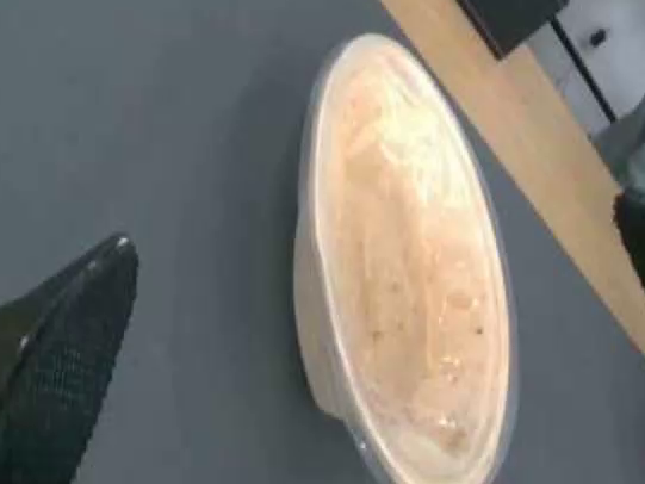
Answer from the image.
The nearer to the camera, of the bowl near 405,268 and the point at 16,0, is the point at 16,0.
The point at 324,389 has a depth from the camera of 0.285 m.
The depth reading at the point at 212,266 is 0.282 m.
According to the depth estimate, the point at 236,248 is 0.296 m from the camera.
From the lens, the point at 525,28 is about 0.634 m away.
